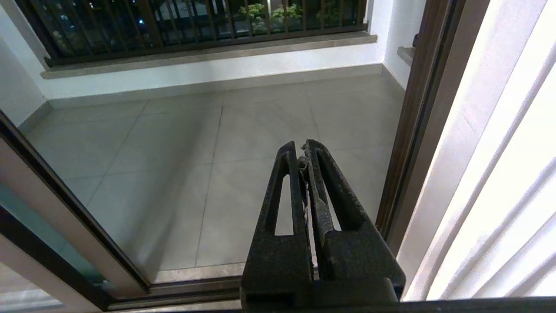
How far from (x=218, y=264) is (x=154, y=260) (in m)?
0.251

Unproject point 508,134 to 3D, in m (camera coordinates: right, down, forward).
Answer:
(0.297, -0.030, 0.360)

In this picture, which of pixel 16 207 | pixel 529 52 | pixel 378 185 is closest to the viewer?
pixel 529 52

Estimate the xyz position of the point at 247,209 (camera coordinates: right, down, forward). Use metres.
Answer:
(-0.138, 0.218, 1.177)

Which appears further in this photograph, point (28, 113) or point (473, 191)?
point (28, 113)

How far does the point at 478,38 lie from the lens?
36.0cm

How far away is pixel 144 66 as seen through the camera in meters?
1.952

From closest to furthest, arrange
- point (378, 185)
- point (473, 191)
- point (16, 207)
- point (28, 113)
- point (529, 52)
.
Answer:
point (529, 52) < point (473, 191) < point (16, 207) < point (378, 185) < point (28, 113)

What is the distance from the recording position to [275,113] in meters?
1.627

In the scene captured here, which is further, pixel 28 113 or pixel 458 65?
pixel 28 113

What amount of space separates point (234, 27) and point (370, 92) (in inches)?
43.59

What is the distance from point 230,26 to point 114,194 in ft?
4.652

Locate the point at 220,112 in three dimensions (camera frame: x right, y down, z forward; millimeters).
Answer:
(-356, -271, 1667)

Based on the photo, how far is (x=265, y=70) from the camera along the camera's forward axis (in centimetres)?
199.1

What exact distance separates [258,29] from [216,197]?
1.404 m

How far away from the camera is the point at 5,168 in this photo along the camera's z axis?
60.1 centimetres

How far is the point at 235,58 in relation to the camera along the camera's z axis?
6.281 ft

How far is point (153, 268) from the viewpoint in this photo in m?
1.040

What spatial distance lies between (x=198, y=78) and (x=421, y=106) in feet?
5.970

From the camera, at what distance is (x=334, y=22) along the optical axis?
2.039 meters

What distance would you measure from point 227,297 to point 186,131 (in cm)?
95.0

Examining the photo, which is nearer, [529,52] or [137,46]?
[529,52]

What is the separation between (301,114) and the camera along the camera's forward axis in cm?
160.1
